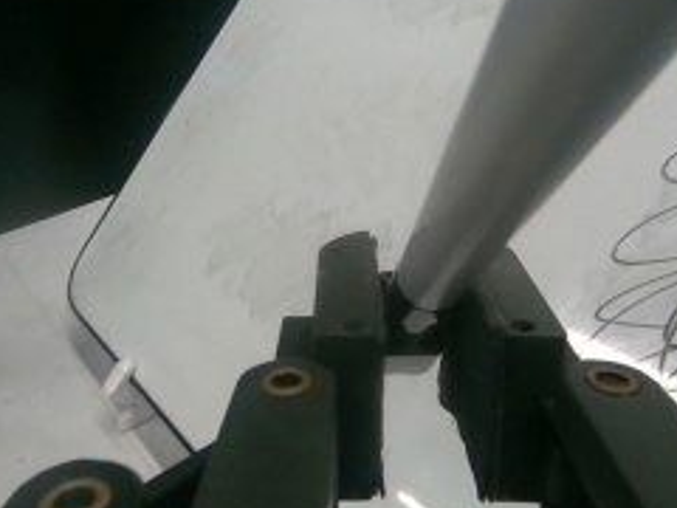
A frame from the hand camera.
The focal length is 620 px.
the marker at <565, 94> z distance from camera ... 2 inches
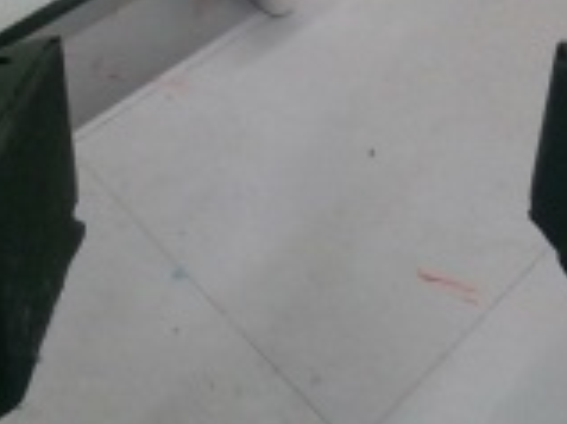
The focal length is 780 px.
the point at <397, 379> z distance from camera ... 6 inches
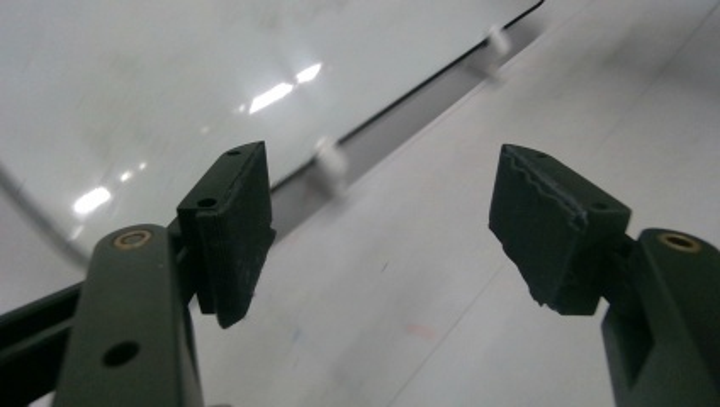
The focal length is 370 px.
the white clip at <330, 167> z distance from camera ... 8 inches
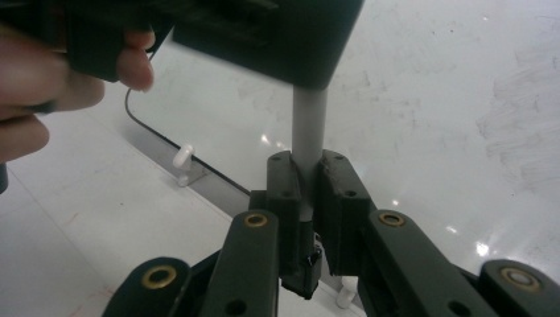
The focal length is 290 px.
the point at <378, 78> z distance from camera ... 9 inches
